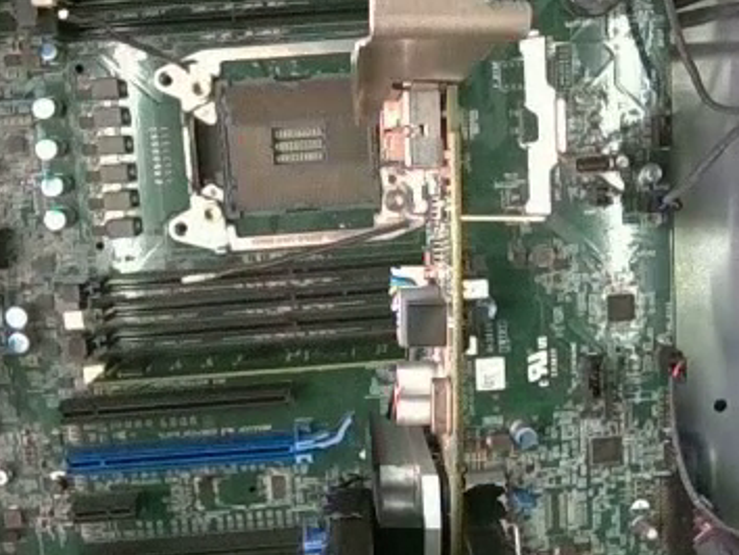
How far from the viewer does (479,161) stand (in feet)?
1.033

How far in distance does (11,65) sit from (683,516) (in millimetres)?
320

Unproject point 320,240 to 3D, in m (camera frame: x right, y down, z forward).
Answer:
(-0.019, -0.014, 0.316)

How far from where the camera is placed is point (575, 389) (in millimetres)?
330

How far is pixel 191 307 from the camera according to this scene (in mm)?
317

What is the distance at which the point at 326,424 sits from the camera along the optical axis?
328 mm

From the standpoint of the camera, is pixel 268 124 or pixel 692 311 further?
pixel 692 311

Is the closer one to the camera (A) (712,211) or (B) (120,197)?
(B) (120,197)

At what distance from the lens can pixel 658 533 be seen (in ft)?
1.116

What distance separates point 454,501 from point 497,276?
0.189 m

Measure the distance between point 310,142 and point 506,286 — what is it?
0.094m

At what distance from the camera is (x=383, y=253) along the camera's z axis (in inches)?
12.48

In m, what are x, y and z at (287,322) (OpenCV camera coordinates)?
(-0.032, 0.017, 0.319)

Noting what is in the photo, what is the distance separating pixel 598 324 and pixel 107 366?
19.0 cm

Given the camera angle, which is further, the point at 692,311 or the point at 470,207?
the point at 692,311

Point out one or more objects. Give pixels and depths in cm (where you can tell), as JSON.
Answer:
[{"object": "processor socket", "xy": [295, 147], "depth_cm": 31.0}, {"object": "gpu", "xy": [435, 3]}]

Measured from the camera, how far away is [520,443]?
0.327m

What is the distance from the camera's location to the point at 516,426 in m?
0.330
